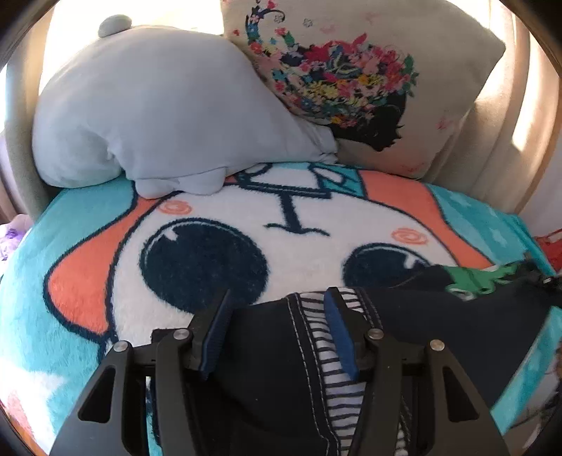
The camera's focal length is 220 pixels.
pixel (354, 105) camera depth - 19.6 centimetres.
far object pixel (111, 206) vs pixel (447, 149) - Pixel (447, 149).
pixel (381, 173) or pixel (260, 370) farther away - Pixel (381, 173).
